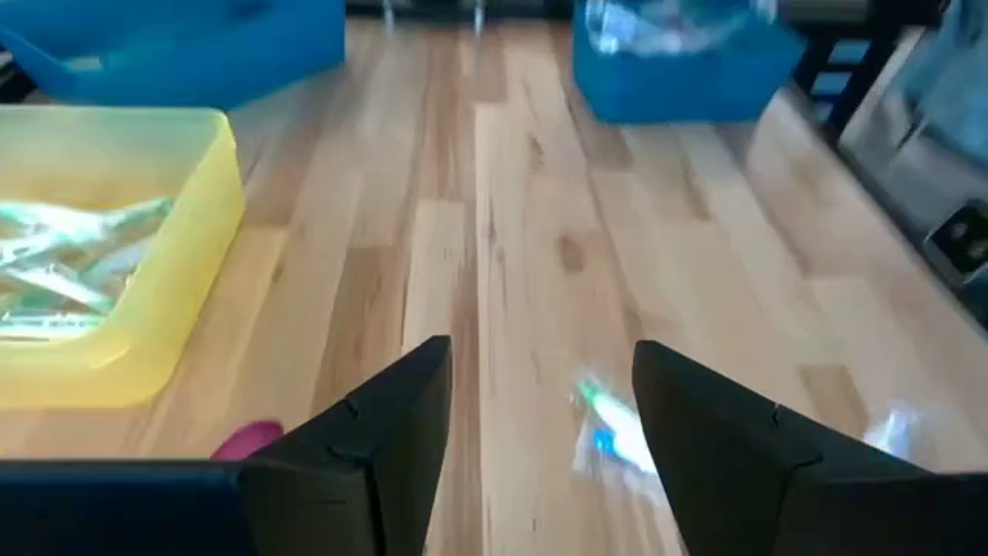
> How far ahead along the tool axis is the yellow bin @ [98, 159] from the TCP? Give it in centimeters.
25.3 cm in the pointing direction.
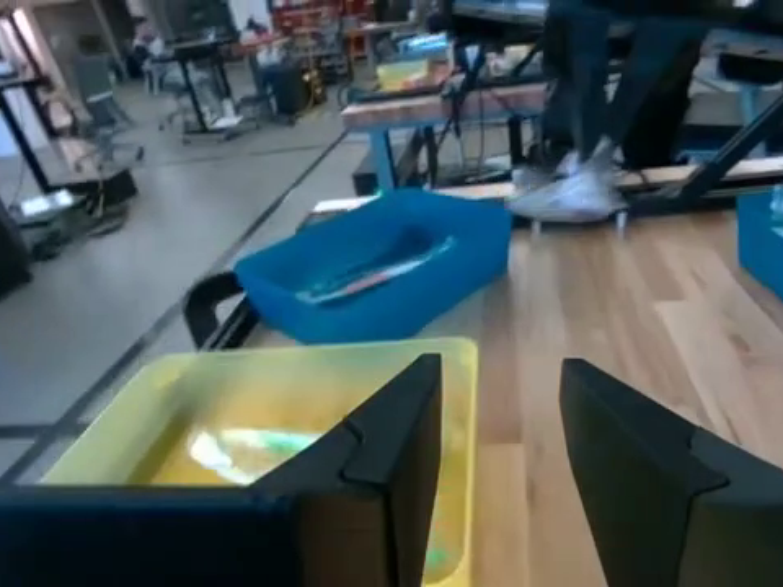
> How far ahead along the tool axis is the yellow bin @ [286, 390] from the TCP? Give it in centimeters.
26.4 cm in the pointing direction.
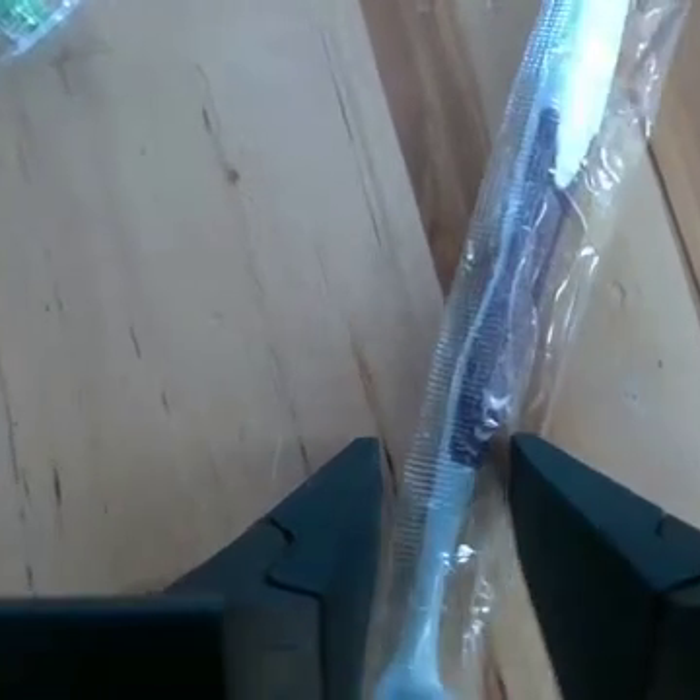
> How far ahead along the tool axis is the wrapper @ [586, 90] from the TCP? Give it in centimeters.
1.4 cm in the pointing direction.
